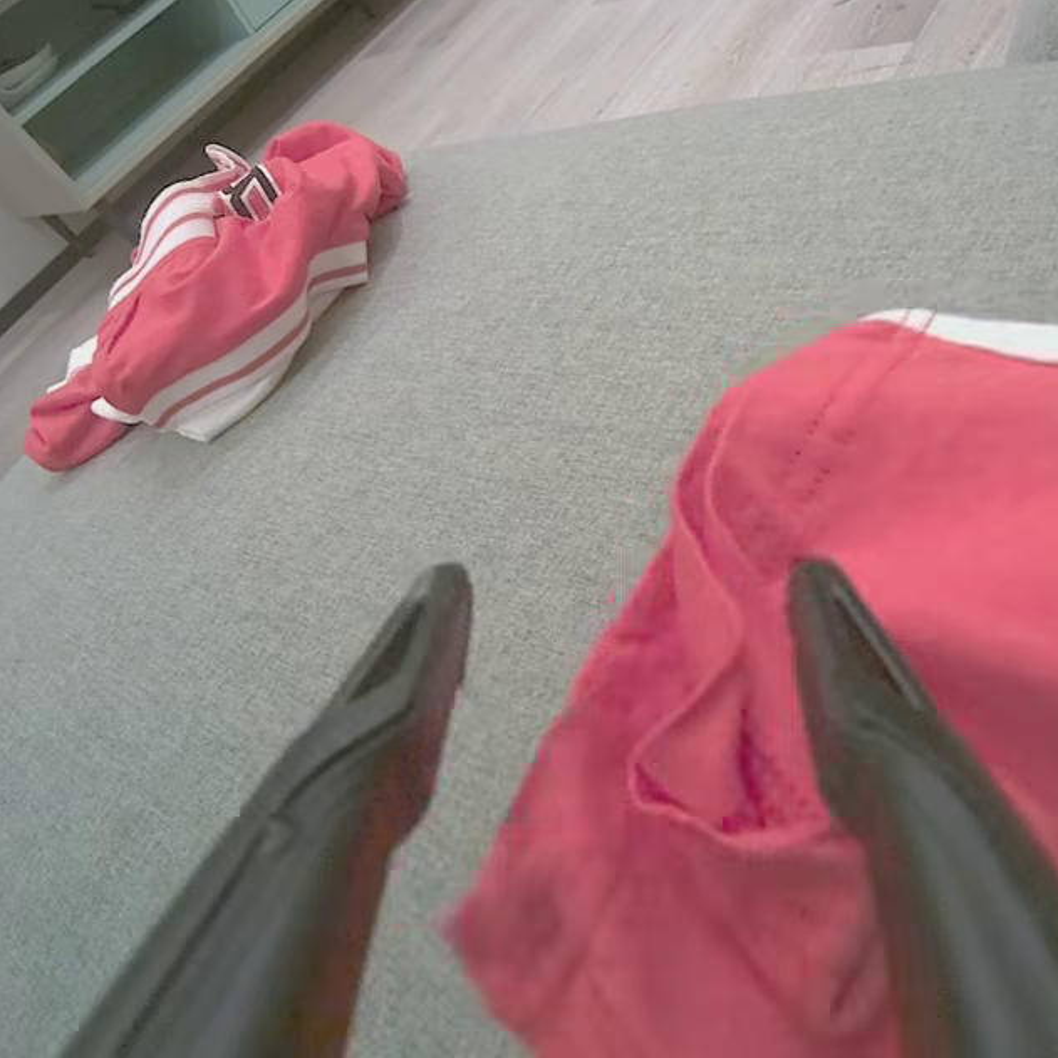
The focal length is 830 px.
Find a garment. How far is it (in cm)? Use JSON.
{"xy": [254, 233], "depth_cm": 33.4}
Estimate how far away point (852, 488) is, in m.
0.134
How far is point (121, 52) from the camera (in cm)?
177.2
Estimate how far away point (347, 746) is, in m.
0.080
